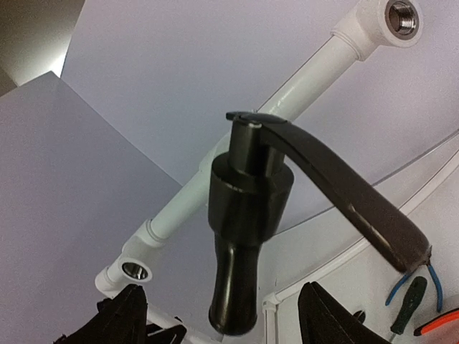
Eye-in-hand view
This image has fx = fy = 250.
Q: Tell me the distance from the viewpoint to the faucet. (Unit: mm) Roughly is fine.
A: 99 mm.
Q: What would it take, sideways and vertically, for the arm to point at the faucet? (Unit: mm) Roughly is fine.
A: 12 mm to the right and 42 mm up.
